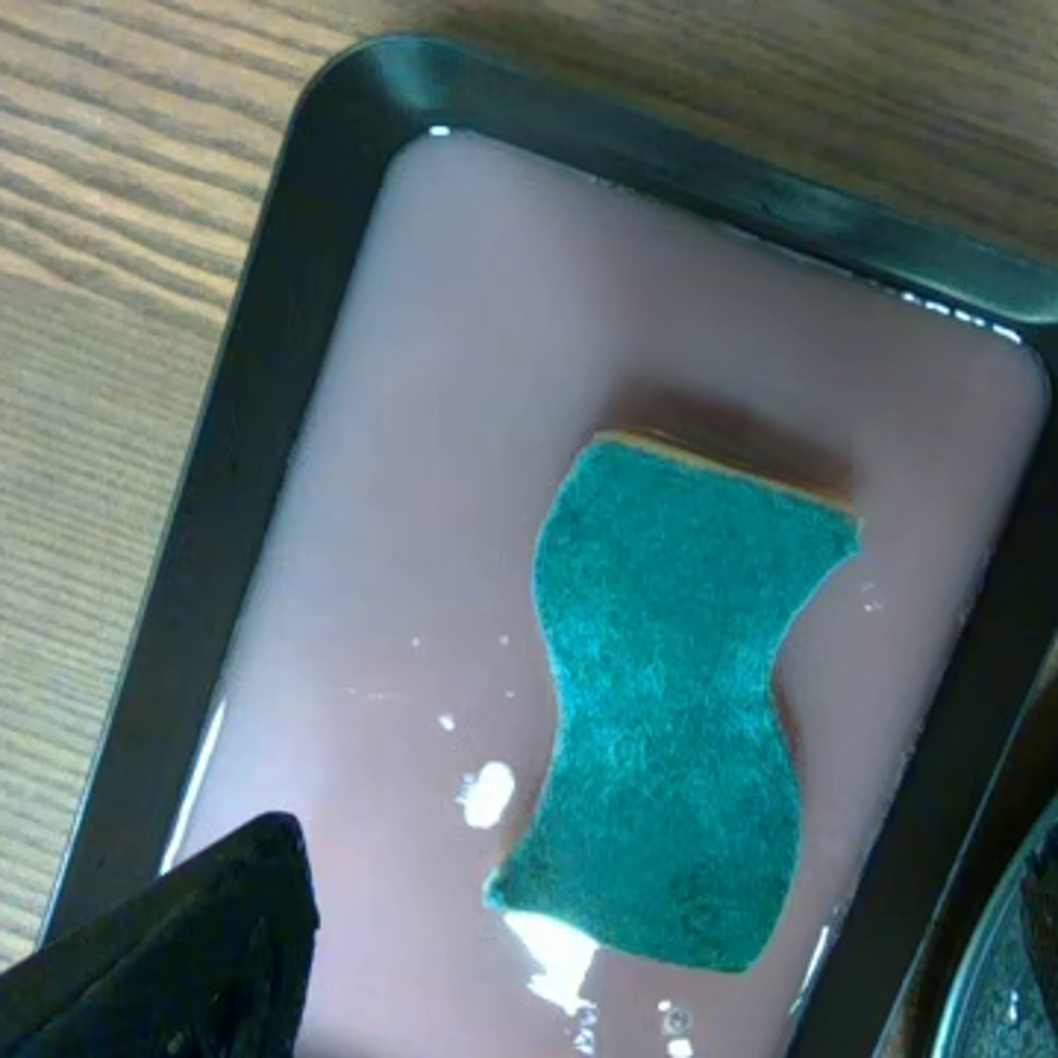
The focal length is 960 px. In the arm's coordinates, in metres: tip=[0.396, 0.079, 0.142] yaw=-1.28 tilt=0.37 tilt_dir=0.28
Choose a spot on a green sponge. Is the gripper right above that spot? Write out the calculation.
Green sponge: pixel (686, 556)
Spot straight below the gripper: (664, 637)
Offset right in the image ≈ 0.005 m
Offset up in the image ≈ 0.018 m
Image right, in the arm's axes = (cos(yaw), sin(yaw)) = (cos(-1.28), sin(-1.28)) = (0.287, -0.958)
Image up, in the arm's axes = (-sin(yaw), cos(yaw)) = (0.958, 0.287)
Move = offset right × image right + offset up × image up = 0.005 × (0.287, -0.958) + 0.018 × (0.958, 0.287) = (0.019, 0.000) m
New position = tip + move = (0.396, 0.079) + (0.019, 0.000) = (0.415, 0.079) m
Distance to move = √(0.019² + 0.000²) = 0.019 m
Lined up (within 0.02 m)? 0.019 < 0.02, so yes
